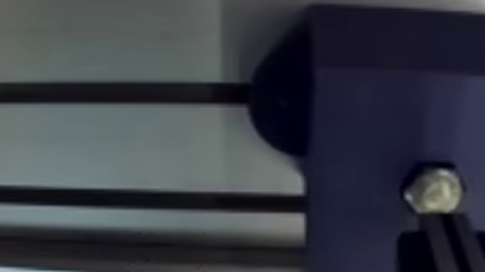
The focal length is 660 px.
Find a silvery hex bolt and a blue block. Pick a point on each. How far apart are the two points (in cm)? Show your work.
Silvery hex bolt: pixel (432, 187), depth ~ 19.4 cm
Blue block: pixel (376, 105), depth ~ 18.4 cm
Offset in the image plane ~ 2.9 cm
Depth offset = 19.4 - 18.4 = 1.0 cm
Straight-line distance = sqrt(offset in the image plane**2 + depth offset**2) = sqrt(2.9**2 + 1.0**2) = 3.1 cm
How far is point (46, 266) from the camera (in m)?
0.28
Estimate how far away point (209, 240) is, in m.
0.29
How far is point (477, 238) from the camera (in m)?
0.16
